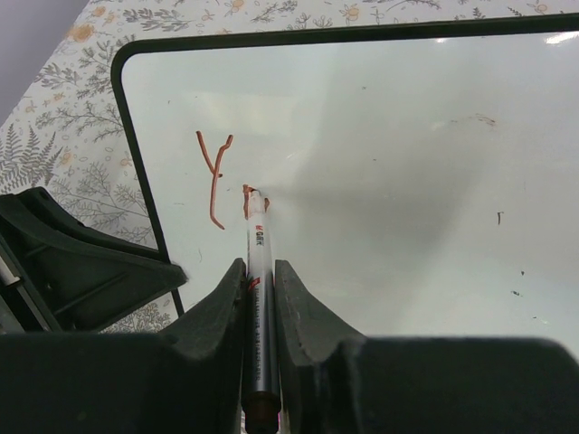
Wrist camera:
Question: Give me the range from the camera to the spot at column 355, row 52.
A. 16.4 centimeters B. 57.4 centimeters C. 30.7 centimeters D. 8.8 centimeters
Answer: A

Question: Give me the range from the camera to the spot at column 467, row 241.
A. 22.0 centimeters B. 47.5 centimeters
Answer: A

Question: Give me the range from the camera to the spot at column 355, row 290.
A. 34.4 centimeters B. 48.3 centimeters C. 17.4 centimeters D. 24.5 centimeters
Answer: D

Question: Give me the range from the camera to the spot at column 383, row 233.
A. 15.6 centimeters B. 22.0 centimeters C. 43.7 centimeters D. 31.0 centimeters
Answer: B

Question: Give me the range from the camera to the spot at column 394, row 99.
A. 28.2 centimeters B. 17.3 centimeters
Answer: B

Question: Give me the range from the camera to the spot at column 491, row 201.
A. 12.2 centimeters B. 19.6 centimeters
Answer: B

